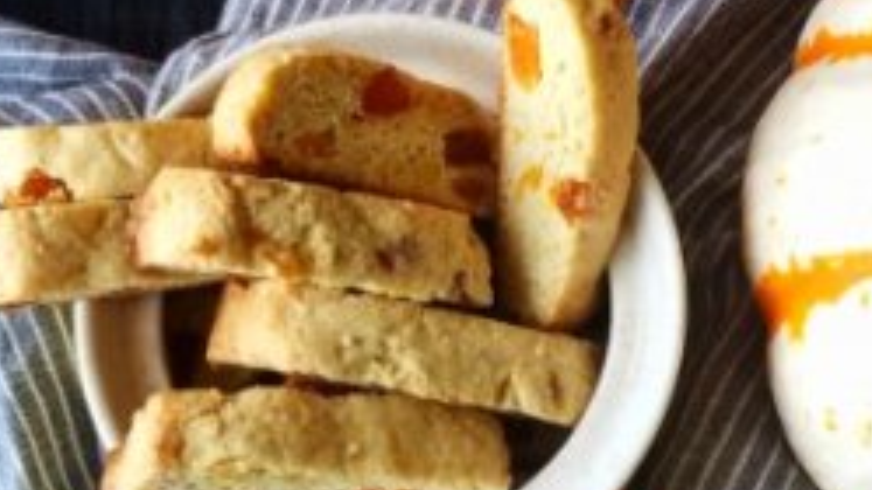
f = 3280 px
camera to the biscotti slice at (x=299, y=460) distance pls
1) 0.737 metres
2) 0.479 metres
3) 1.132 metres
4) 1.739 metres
1

